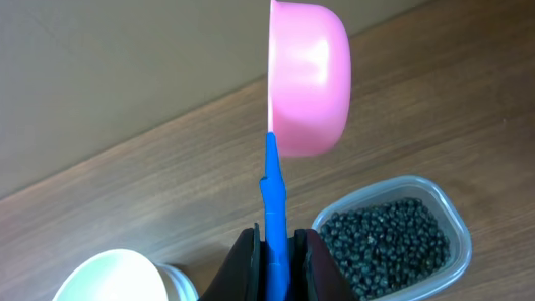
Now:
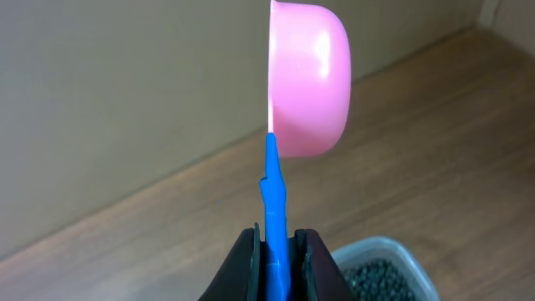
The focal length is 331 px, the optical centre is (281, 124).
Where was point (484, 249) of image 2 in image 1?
[525, 196]
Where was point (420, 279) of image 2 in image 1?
[454, 219]
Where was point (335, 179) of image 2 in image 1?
[368, 117]
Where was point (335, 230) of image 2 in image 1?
[364, 168]
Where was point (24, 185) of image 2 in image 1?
[59, 108]
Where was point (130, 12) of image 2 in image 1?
out of view
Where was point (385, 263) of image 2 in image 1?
[415, 203]
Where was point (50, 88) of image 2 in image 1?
[76, 7]
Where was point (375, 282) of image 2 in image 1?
[403, 220]
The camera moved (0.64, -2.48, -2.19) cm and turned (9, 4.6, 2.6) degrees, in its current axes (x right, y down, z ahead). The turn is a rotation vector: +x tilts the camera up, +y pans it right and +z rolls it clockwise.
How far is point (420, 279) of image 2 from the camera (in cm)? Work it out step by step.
In image 1: (454, 219)
Lens distortion: small
With the camera's turn undone = (454, 219) rotated by (-9, -4.6, -2.6) degrees = (435, 266)
Shift in x = 435 - 420 = 15 px
Pixels from centre = 435 - 281 = 154 px
Depth = (focal length * move right - pixels from centre * move ahead) / shift = (331 * 0.64 - 154 * (-2.19)) / 15 = (211.84 - (-337.26)) / 15 = 549.1 / 15 = 36.6 cm
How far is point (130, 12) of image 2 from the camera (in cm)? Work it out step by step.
In image 1: out of view, so can't triangulate
Depth ≈ 40.8 cm
